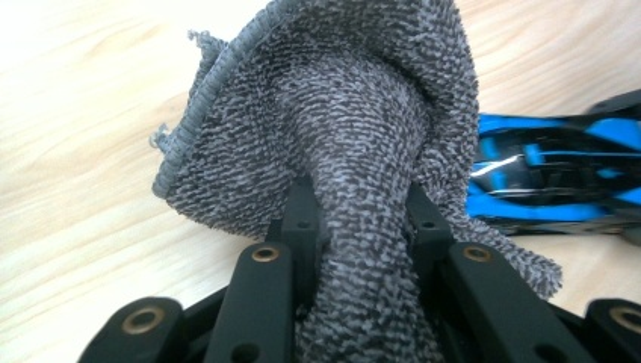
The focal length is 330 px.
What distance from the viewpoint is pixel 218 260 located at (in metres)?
0.161

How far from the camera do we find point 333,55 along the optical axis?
91mm

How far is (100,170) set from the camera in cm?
17.3

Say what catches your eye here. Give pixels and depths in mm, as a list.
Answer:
- cloth (340, 152): 80 mm
- car (545, 171): 158 mm

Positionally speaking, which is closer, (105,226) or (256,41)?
(256,41)

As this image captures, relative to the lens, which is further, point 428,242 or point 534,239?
point 534,239

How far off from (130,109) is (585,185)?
24.6 centimetres

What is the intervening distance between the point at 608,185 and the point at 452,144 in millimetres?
122

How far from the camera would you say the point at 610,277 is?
17.4cm

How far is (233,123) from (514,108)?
198mm

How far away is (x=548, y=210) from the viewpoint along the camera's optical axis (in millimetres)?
160

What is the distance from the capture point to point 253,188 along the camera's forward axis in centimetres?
10.1

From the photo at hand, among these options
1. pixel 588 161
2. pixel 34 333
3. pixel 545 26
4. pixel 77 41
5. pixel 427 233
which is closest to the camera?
pixel 427 233

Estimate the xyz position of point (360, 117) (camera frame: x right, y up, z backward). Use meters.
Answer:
(0.010, 0.016, -0.084)

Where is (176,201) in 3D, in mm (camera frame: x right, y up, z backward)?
(-44, -6, -100)

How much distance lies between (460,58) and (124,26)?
21.9cm

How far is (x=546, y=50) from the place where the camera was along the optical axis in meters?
0.241

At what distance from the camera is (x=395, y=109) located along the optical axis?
0.088 meters
